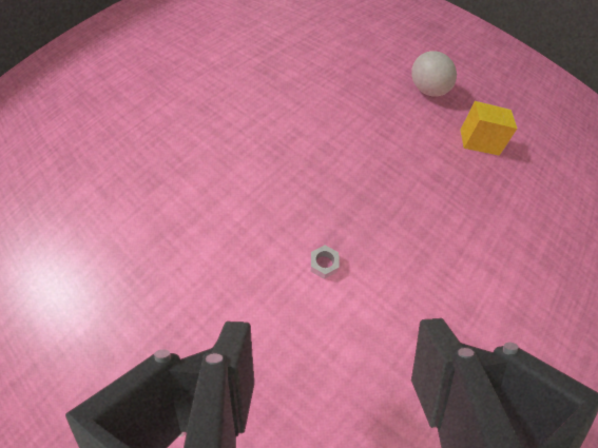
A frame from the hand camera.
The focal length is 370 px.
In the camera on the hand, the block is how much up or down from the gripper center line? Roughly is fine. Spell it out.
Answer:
Up: eight centimetres.
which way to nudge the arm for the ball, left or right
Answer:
Right.
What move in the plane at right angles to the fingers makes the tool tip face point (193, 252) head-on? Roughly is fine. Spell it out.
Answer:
Left: eight centimetres, up: zero centimetres.
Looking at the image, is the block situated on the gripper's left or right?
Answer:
Right.
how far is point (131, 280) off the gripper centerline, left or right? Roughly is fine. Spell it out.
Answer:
Left: twelve centimetres.
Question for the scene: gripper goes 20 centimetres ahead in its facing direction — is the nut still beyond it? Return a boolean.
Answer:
False
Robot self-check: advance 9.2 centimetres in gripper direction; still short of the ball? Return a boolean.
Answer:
True
